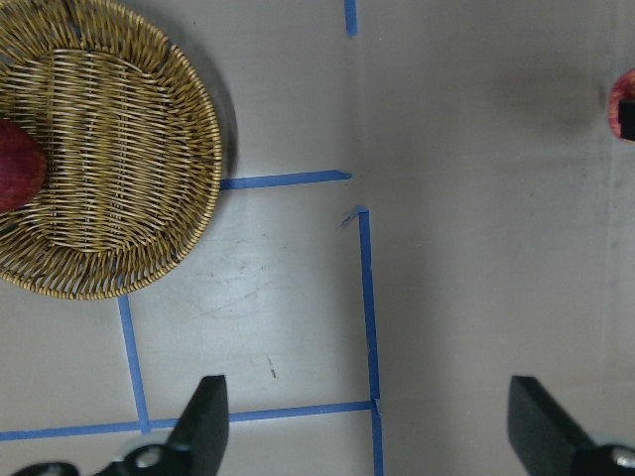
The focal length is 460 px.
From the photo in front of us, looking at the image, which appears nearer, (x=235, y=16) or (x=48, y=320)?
(x=235, y=16)

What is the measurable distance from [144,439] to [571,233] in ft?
1.548

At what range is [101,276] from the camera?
0.412 meters

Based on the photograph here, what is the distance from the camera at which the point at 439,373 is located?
0.466 meters

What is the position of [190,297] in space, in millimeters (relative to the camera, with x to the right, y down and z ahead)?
(-124, 55, 442)

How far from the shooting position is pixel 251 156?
1.375ft

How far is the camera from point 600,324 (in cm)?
46.0

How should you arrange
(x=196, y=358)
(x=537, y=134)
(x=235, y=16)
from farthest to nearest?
(x=196, y=358), (x=537, y=134), (x=235, y=16)

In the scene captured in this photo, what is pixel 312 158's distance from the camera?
0.421m

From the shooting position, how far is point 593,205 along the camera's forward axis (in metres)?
0.437

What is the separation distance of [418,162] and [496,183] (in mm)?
77

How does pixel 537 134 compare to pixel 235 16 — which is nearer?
pixel 235 16

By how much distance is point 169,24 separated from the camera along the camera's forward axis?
0.396 metres

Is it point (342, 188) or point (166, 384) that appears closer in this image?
point (342, 188)

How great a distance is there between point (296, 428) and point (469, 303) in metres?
0.217

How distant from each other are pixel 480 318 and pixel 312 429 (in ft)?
0.673

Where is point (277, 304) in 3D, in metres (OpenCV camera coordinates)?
(-0.042, 0.063, 0.447)

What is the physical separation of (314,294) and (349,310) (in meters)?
0.039

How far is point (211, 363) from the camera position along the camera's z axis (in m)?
0.456

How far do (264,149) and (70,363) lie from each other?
28.4 cm

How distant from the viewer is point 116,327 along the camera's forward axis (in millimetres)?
446

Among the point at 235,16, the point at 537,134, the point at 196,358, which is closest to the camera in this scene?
the point at 235,16

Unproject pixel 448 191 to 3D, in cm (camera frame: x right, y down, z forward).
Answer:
(12.0, -4.5, 43.0)
